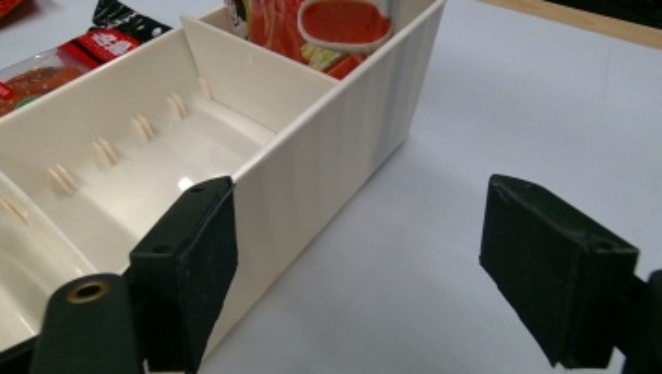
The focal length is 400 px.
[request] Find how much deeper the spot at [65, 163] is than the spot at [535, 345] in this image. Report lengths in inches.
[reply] 1.5 inches
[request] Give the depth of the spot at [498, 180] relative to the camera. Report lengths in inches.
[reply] 3.7 inches
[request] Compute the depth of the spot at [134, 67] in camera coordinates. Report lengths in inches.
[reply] 8.6 inches
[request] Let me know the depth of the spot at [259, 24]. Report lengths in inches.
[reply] 8.4 inches
